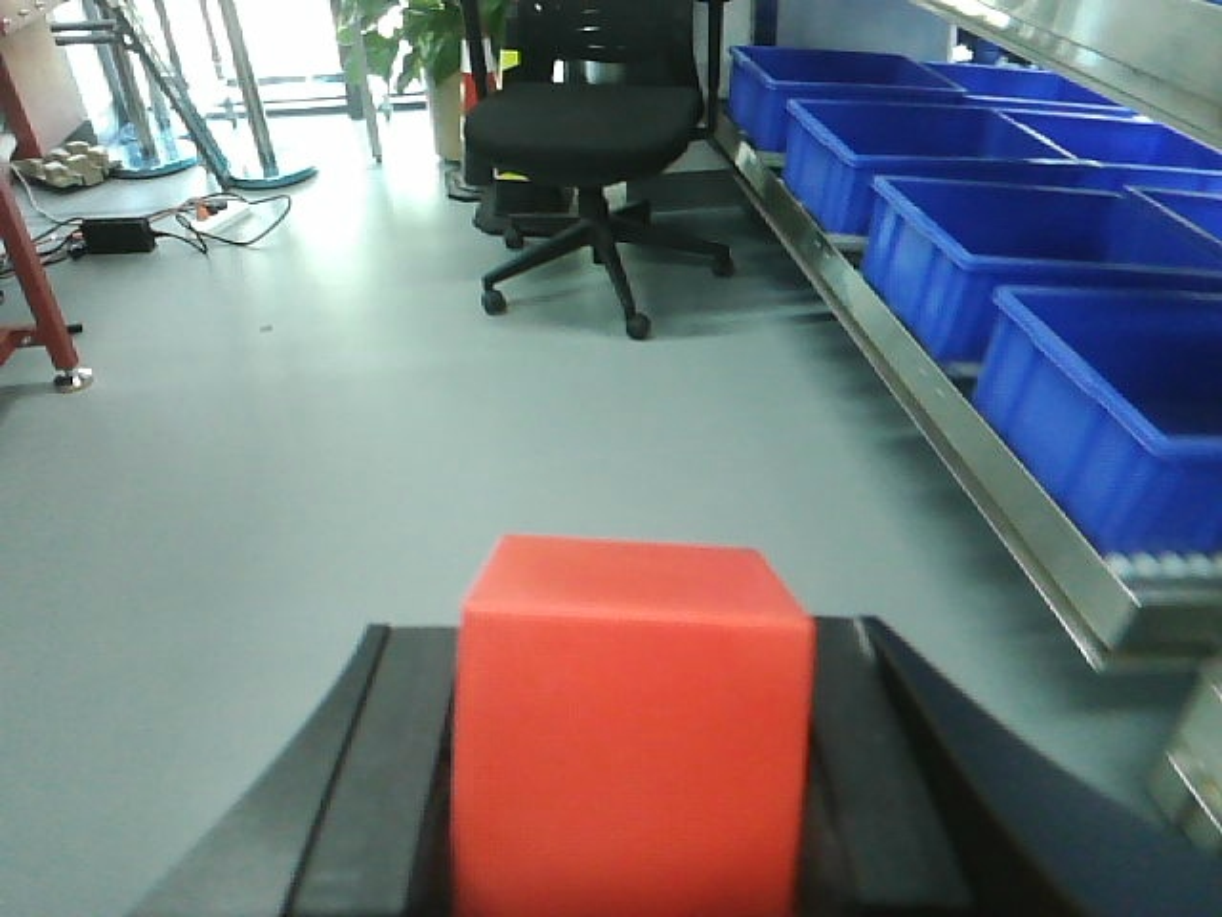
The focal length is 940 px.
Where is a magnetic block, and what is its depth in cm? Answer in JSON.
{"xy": [634, 688], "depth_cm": 8.8}
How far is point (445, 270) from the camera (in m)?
2.467
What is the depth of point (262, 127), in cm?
298.5
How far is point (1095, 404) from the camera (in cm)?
100.9
